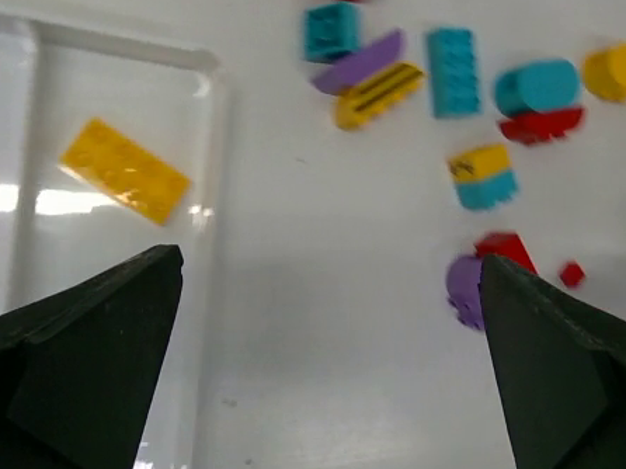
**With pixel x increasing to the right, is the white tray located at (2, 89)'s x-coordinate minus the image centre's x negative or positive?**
negative

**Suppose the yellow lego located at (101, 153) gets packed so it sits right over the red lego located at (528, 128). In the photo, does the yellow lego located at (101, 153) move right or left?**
right

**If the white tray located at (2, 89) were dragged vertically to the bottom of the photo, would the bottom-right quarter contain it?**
no

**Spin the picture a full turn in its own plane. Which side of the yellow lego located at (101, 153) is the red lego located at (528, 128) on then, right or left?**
right

